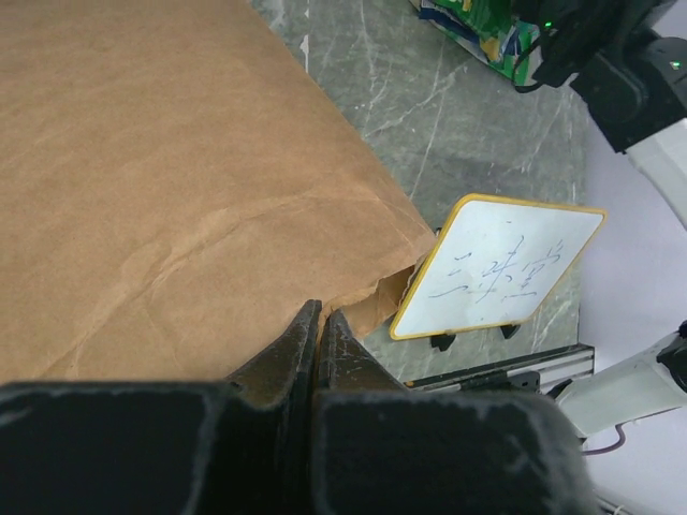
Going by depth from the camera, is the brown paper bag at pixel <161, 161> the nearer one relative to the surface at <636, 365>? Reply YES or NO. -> YES
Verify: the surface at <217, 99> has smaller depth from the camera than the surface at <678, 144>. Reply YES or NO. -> YES
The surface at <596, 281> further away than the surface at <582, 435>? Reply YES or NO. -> YES
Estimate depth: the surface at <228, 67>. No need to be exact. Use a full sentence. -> The surface at <228, 67> appears at a camera distance of 9 inches.
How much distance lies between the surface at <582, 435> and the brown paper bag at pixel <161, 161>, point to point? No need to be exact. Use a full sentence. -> As the crow flies, the surface at <582, 435> to the brown paper bag at pixel <161, 161> is 23 inches.
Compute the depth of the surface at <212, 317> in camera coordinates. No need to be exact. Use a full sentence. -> Seen from the camera, the surface at <212, 317> lies at a depth of 6 inches.
